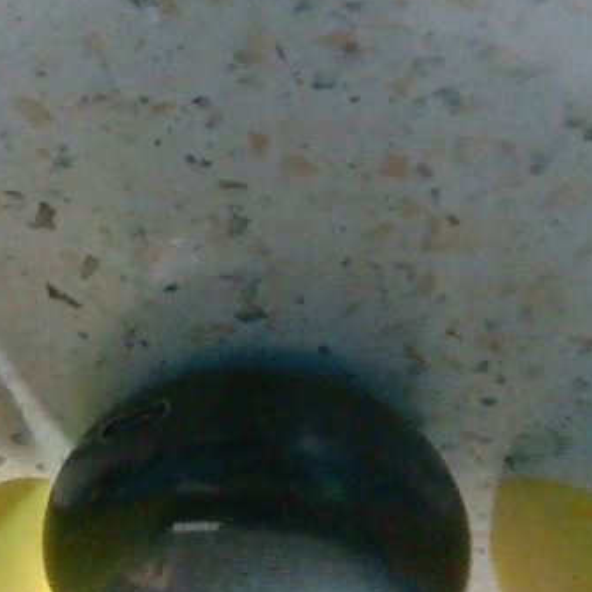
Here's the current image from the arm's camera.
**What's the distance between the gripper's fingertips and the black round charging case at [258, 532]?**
2.9 cm

